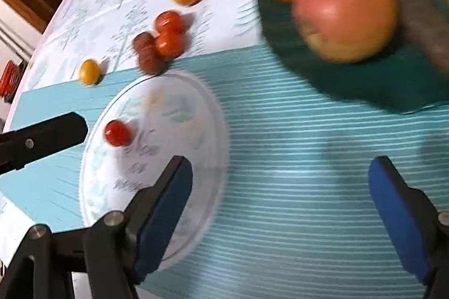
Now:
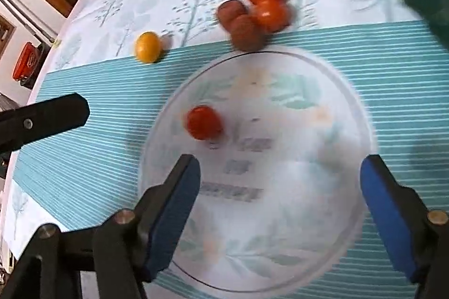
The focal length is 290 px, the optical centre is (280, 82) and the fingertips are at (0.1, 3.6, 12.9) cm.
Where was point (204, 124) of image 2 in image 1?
[120, 135]
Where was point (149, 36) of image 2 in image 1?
[90, 63]
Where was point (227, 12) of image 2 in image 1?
[139, 43]
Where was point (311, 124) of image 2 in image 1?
[186, 134]
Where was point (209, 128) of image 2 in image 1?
[123, 138]
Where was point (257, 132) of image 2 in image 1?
[152, 141]
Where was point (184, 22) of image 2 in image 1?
[118, 50]
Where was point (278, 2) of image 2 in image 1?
[176, 32]
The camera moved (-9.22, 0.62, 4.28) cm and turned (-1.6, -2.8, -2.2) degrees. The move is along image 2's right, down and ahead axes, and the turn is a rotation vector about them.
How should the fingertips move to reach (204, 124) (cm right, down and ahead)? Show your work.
Same point in image 1: (120, 135)
Lens distortion: too large to triangulate
Depth ≈ 21.1 cm
Right of the camera ≈ -5.7 cm
Down from the camera ≈ 3.1 cm
From the fingertips = (right, down, depth) − fingertips = (-5.7, 3.1, 21.1) − (0.1, 3.6, 12.9) = (-5.8, -0.5, 8.2) cm
Would closing now pinch that exact spot? no
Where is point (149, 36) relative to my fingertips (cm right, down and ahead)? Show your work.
Same point in image 1: (90, 63)
Lens distortion: too large to triangulate
Depth ≈ 28.7 cm
Right of the camera ≈ -14.0 cm
Down from the camera ≈ -5.0 cm
From the fingertips = (right, down, depth) − fingertips = (-14.0, -5.0, 28.7) − (0.1, 3.6, 12.9) = (-14.1, -8.6, 15.8) cm
Would closing now pinch that exact spot? no
